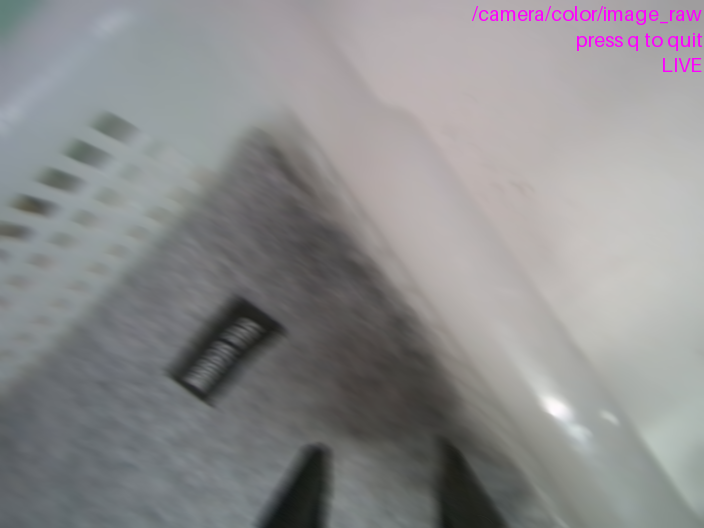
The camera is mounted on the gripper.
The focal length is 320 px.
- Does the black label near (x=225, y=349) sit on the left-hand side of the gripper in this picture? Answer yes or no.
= Yes
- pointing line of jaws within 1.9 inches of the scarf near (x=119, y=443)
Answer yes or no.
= No
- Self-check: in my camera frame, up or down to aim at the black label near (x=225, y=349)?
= up
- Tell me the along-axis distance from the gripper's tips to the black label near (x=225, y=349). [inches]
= 1.2
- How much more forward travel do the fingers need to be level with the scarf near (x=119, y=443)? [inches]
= 0.7
